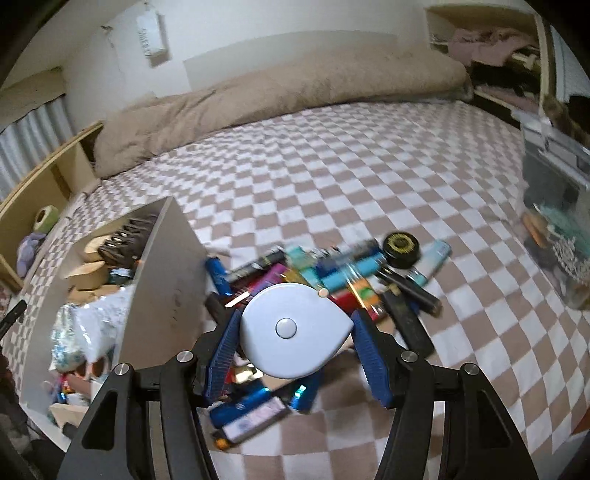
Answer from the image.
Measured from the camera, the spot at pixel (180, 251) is 0.24 m away.
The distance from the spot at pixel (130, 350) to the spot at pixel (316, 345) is 0.14 m.
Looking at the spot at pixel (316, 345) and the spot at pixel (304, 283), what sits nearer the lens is the spot at pixel (316, 345).
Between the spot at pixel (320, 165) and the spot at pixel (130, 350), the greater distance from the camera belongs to the spot at pixel (320, 165).
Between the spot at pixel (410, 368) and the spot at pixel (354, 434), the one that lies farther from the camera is the spot at pixel (354, 434).
